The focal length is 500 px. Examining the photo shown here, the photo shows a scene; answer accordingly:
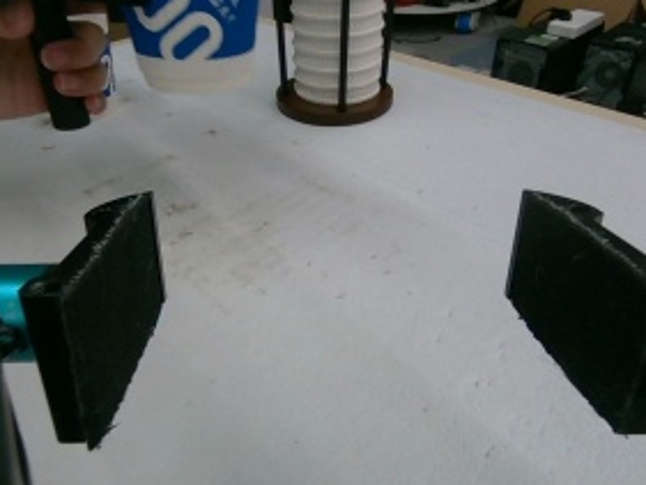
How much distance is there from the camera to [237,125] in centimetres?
43.5

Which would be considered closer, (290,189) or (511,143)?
(290,189)

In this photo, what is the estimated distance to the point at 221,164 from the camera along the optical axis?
37.9 centimetres

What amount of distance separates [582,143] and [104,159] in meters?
0.374

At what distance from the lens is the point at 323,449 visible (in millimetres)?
198

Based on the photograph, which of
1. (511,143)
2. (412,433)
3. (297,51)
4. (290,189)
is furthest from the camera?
(297,51)

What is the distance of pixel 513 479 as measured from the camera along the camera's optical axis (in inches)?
7.44

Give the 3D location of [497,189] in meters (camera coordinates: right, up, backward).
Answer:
(0.118, 0.036, -0.347)

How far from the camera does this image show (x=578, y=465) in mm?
194

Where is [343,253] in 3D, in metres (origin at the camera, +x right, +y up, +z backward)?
(0.012, -0.007, -0.294)

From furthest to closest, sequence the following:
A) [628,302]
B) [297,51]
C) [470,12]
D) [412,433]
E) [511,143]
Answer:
[470,12], [297,51], [511,143], [412,433], [628,302]

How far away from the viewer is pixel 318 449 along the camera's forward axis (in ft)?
0.649

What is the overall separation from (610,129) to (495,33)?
9.036 feet

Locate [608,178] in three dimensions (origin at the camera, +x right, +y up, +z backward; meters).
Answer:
(0.198, 0.045, -0.358)

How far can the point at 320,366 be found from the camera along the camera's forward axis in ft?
0.755

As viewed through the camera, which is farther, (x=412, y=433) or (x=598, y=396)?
(x=412, y=433)

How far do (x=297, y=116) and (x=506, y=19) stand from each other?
3.119 metres

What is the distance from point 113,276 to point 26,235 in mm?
275

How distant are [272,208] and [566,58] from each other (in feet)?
5.258

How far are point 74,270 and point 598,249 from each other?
8.5 cm

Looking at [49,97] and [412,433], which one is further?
[49,97]

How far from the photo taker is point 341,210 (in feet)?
1.081

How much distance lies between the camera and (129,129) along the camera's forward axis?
0.431 m
